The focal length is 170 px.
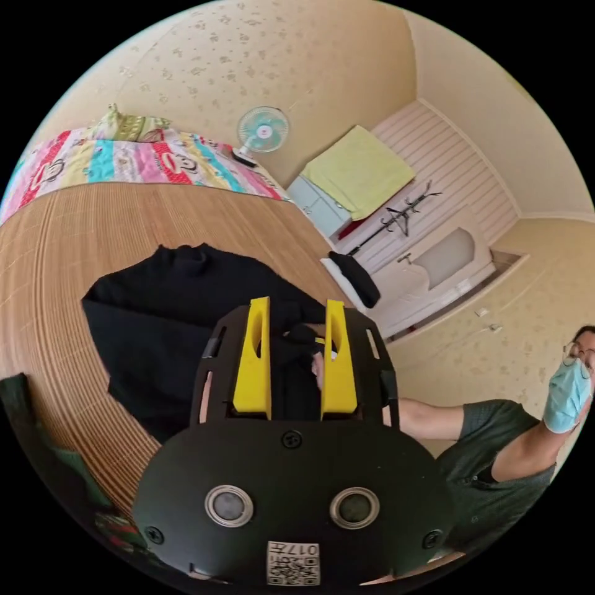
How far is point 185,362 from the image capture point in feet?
0.880

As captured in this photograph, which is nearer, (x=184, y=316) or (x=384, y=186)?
(x=184, y=316)

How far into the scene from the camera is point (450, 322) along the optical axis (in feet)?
4.041

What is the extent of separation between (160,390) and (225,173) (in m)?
1.071

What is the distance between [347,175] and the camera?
167.3 centimetres

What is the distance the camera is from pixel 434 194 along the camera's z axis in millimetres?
1572

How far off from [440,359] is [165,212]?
67.70 inches

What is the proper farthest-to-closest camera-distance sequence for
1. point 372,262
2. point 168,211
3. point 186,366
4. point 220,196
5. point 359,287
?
point 372,262, point 359,287, point 220,196, point 168,211, point 186,366

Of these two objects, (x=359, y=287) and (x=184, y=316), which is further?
(x=359, y=287)

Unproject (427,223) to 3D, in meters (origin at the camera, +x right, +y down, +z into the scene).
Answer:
(1.633, -1.026, 1.747)

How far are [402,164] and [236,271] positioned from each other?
2.254 metres

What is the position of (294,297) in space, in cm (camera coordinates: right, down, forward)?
(-1.9, -2.1, 58.4)

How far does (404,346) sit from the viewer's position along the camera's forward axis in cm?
146.1

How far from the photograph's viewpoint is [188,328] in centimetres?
30.6

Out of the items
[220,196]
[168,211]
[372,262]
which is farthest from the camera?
[372,262]

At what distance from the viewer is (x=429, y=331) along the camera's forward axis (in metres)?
1.347

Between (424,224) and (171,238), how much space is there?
8.278ft

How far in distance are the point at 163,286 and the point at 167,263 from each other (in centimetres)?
6.3

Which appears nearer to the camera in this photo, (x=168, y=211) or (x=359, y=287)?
(x=168, y=211)

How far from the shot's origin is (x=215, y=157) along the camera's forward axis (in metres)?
0.819

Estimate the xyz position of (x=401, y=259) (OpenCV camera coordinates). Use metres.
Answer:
(1.290, -0.567, 1.978)

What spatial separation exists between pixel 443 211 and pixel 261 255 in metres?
2.417

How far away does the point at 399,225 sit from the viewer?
190.7cm
